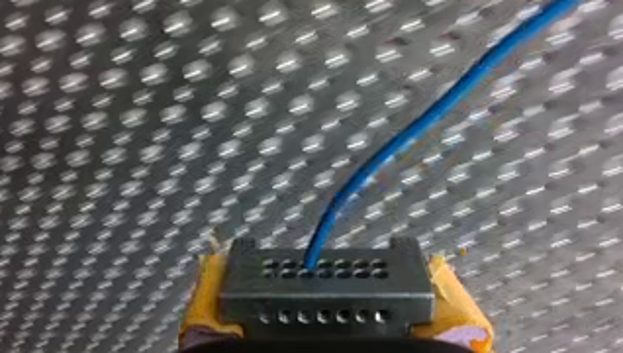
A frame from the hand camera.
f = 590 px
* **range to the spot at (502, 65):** 0.219 meters
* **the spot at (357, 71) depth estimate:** 0.232 meters
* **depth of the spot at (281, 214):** 0.288 meters
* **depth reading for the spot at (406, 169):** 0.257 meters
